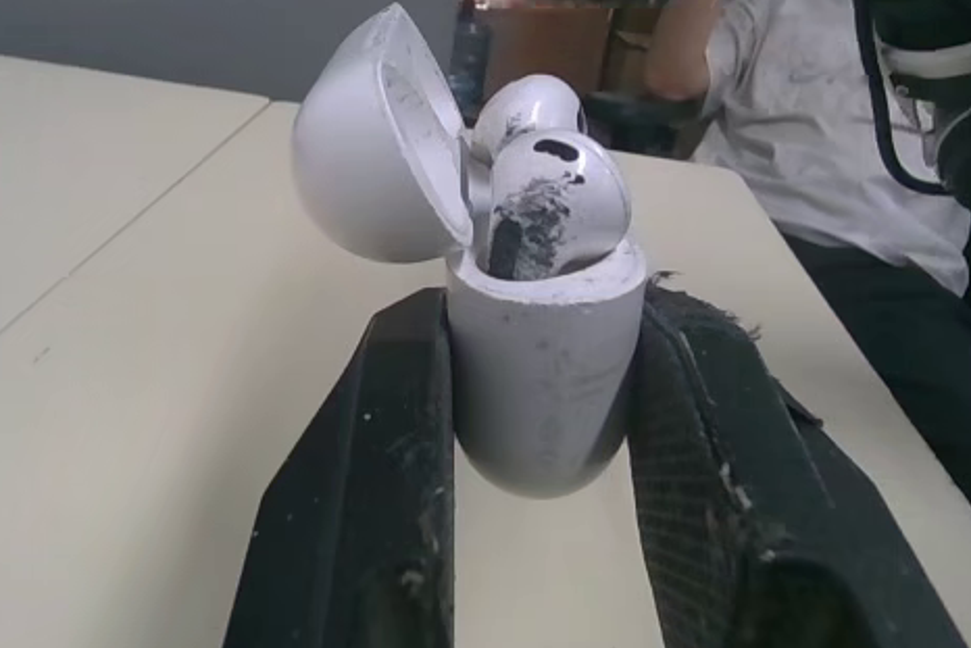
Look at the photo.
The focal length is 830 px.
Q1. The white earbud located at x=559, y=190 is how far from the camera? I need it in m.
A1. 0.079

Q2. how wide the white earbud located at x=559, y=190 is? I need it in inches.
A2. 0.5

